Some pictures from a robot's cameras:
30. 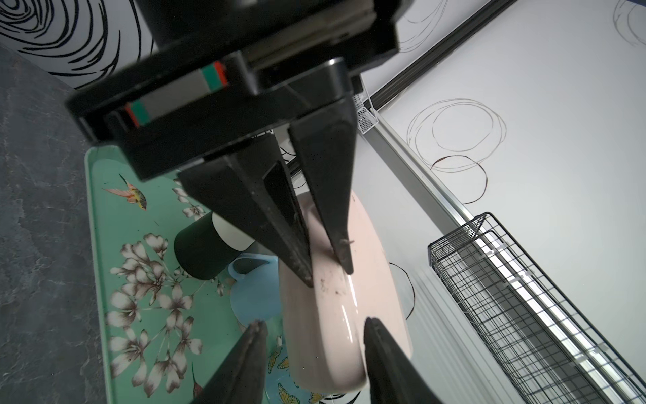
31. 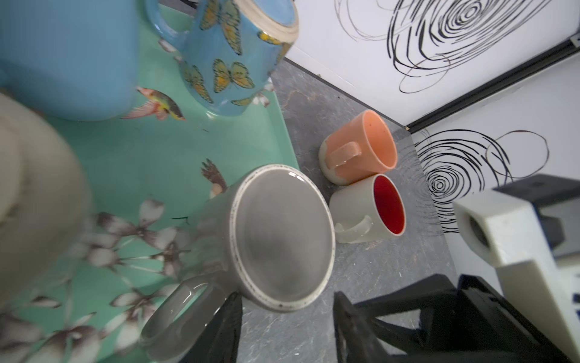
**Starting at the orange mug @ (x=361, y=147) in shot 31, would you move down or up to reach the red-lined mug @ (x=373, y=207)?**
down

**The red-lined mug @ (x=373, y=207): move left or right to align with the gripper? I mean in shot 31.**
left

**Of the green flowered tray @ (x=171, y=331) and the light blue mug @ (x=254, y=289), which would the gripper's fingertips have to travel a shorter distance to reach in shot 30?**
the green flowered tray

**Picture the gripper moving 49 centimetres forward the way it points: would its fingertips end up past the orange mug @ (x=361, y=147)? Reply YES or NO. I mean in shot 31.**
YES

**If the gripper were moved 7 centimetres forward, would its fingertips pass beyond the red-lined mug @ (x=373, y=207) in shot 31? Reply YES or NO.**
NO

